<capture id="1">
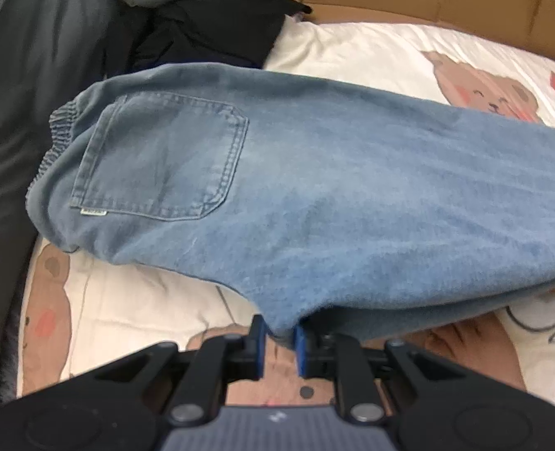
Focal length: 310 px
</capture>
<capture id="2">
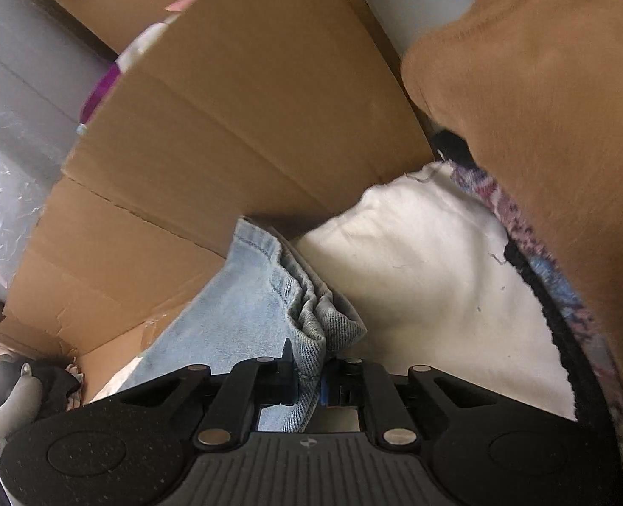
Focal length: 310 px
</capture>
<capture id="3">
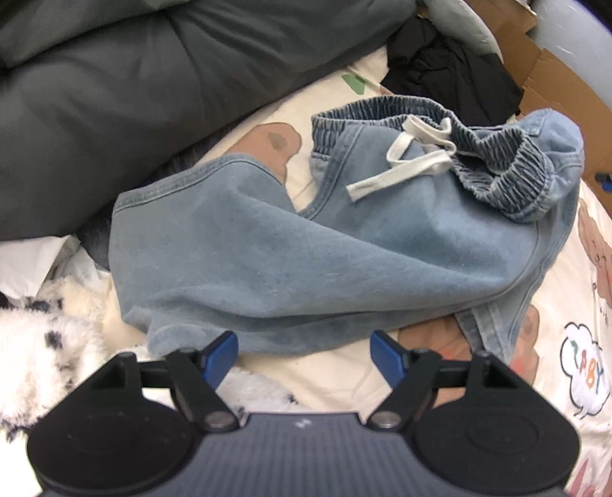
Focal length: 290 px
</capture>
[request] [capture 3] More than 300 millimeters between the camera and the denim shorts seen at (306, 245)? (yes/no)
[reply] No
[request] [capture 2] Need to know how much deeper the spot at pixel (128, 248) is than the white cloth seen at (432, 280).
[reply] Approximately 107 millimeters.
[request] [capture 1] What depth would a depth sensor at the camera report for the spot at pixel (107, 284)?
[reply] It's about 248 millimeters away.
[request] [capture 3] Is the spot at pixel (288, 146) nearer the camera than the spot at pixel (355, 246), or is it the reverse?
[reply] Should be the spot at pixel (355, 246).
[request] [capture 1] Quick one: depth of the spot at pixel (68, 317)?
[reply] 239 millimeters, roughly.
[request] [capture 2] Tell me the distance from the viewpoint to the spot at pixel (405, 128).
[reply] I'd estimate 196 millimeters.
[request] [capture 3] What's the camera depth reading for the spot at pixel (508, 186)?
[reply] About 203 millimeters from the camera.
